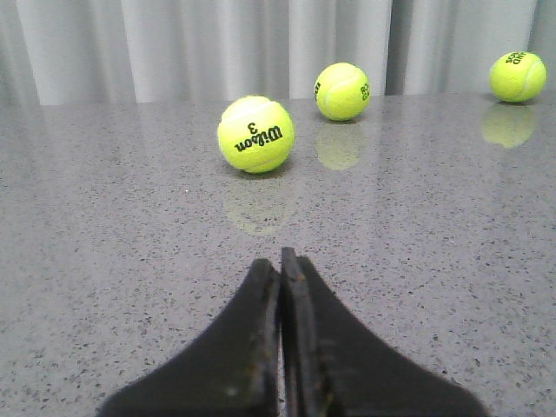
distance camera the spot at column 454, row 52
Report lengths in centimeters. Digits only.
65.1
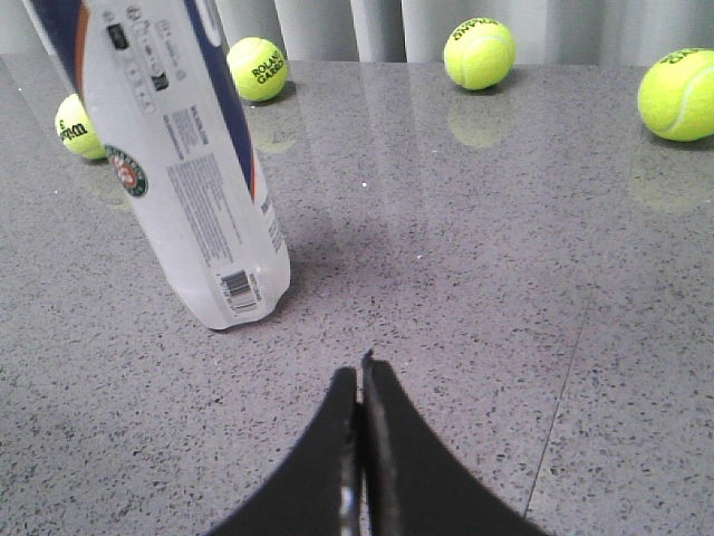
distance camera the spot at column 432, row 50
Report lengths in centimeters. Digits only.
64.8
